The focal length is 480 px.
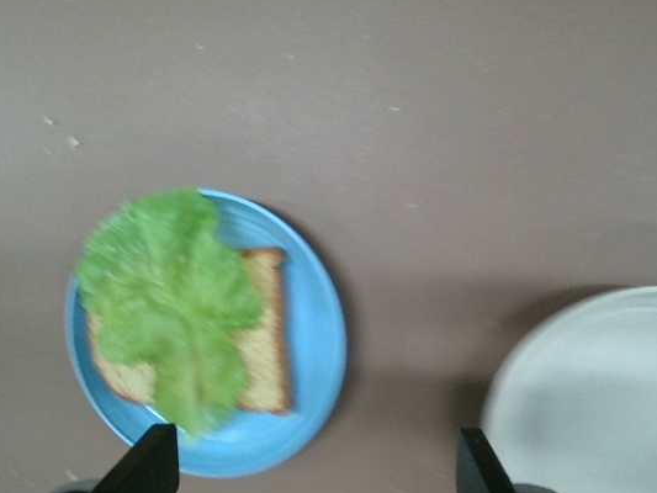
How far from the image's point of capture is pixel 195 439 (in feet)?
1.04

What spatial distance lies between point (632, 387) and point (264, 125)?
0.29 meters

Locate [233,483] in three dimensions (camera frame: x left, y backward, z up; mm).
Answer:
(70, -348, -175)

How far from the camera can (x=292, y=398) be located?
1.048 feet

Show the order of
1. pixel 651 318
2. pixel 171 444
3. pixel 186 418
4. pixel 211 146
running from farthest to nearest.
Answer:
pixel 211 146
pixel 186 418
pixel 651 318
pixel 171 444

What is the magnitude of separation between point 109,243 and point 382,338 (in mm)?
192

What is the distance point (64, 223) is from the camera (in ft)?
1.20

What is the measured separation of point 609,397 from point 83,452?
38.3cm

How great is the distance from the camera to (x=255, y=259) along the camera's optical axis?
312 mm

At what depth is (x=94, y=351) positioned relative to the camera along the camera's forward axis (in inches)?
13.63

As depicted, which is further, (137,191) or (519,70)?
(137,191)

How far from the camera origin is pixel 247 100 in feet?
1.08

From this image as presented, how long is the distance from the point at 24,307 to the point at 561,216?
39.6 cm

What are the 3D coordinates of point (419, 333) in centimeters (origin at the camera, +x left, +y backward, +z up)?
(-6.1, -31.1, -5.8)

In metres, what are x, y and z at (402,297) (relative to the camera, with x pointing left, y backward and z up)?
(-0.049, -0.313, -0.034)

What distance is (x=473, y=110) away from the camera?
0.30m

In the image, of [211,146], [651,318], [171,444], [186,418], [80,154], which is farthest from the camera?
[80,154]

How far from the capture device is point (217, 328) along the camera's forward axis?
0.997ft

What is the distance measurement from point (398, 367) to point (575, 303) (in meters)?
0.12

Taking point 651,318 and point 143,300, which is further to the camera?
point 143,300

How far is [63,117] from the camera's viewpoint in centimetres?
36.1

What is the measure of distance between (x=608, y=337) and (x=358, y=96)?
215 mm

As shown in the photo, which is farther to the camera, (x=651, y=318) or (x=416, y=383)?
(x=416, y=383)
